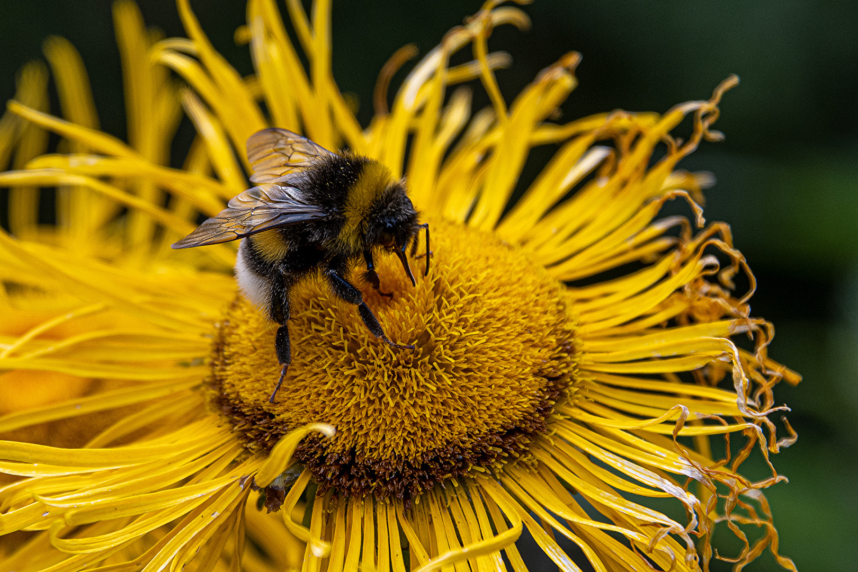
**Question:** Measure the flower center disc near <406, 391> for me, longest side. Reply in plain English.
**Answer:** Estimated 3 centimeters.

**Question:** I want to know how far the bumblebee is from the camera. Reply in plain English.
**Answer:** It's about 10 centimeters away.

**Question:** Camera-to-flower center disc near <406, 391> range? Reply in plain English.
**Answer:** Close to 10 centimeters.

